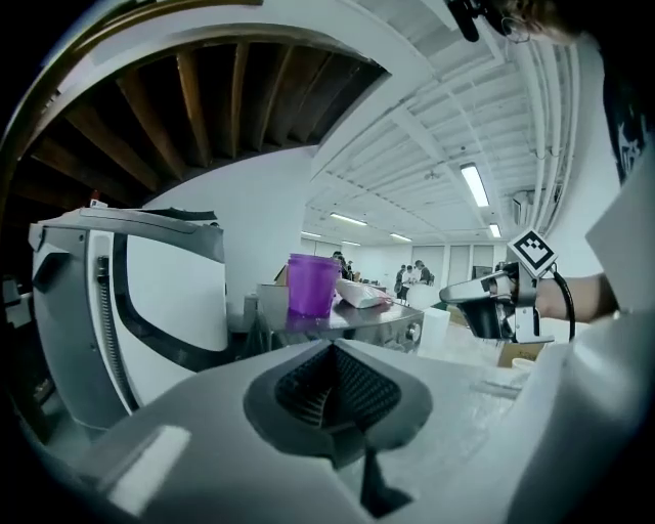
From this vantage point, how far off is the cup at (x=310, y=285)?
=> 0.42 metres
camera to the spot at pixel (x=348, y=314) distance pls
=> 0.46 metres
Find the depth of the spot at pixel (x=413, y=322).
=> 0.50 metres
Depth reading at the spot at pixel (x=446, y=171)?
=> 1.55 metres
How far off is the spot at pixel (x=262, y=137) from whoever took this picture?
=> 1.14 metres
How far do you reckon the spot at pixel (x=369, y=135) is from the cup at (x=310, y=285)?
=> 2.02 metres
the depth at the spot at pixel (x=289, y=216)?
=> 1.74 metres
